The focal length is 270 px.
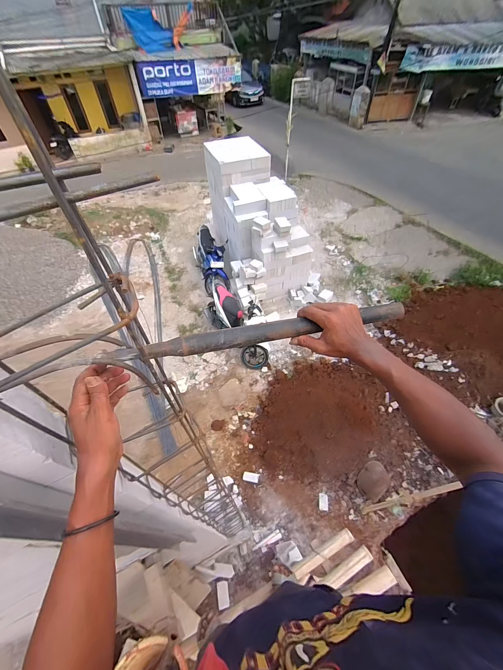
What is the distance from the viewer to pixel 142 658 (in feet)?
3.037

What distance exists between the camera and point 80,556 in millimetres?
294

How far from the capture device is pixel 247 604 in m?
1.104

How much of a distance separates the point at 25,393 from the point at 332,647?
461mm

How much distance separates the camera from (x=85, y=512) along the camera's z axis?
0.311m

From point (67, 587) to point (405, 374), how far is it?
18.98 inches

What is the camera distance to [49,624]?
26.2 cm

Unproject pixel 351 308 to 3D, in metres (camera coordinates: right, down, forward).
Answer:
(0.161, -0.043, 0.437)

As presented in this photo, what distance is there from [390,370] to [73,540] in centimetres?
44.9

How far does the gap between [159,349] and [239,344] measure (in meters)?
0.115

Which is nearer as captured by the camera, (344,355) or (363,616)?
(363,616)

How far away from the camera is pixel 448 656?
0.194 meters

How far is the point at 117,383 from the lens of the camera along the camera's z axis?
0.419 m

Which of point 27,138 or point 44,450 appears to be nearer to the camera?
point 27,138

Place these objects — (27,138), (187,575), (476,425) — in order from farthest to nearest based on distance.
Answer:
(187,575), (476,425), (27,138)

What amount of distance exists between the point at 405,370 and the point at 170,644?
1.178 m

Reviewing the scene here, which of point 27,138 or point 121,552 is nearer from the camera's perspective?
point 27,138

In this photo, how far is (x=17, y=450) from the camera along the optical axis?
0.333m

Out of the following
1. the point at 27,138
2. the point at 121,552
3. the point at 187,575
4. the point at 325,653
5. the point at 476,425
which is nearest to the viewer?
the point at 27,138

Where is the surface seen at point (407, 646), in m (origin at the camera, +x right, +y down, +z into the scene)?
(0.124, 0.248, 0.216)

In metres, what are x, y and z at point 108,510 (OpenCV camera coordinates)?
(-0.175, 0.214, 0.332)

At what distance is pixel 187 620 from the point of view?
65.95 inches

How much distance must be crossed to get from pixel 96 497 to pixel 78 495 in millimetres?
19
